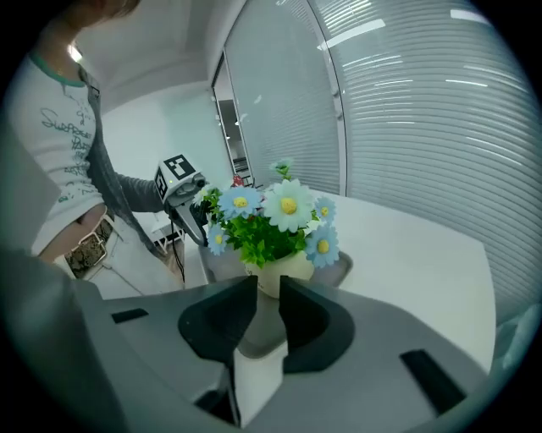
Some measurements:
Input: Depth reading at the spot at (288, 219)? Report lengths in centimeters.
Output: 8.8 centimetres
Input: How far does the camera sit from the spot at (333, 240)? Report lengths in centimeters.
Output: 10.8 centimetres
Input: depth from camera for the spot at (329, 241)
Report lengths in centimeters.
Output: 10.7 centimetres
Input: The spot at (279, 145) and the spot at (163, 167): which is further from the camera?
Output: the spot at (279, 145)
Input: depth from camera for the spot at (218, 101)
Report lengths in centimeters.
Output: 165.9 centimetres
